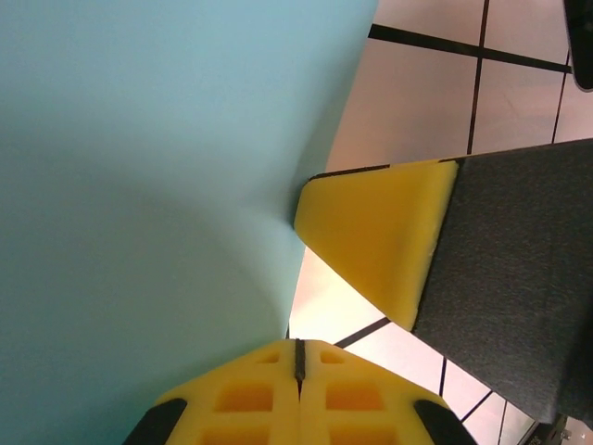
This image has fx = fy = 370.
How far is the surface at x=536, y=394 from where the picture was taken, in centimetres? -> 6.9 cm
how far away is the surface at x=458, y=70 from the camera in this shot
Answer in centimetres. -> 13.7 cm
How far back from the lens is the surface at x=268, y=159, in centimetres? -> 9.2 cm
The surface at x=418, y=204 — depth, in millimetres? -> 72 mm
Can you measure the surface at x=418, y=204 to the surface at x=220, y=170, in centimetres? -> 4.3 cm
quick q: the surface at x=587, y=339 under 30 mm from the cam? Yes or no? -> No
